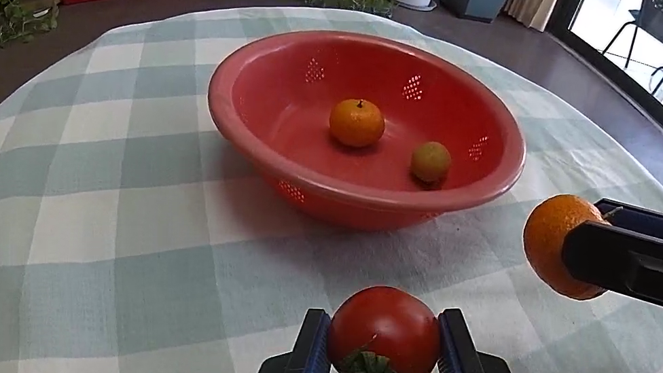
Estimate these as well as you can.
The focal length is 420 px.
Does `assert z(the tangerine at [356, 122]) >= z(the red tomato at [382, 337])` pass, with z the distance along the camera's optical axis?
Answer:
Yes.
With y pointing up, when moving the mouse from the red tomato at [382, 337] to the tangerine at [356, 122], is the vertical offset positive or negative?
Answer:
Positive.
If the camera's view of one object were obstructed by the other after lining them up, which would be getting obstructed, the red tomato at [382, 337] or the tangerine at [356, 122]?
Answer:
The tangerine.
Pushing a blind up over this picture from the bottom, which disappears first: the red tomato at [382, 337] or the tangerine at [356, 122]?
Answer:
The red tomato.
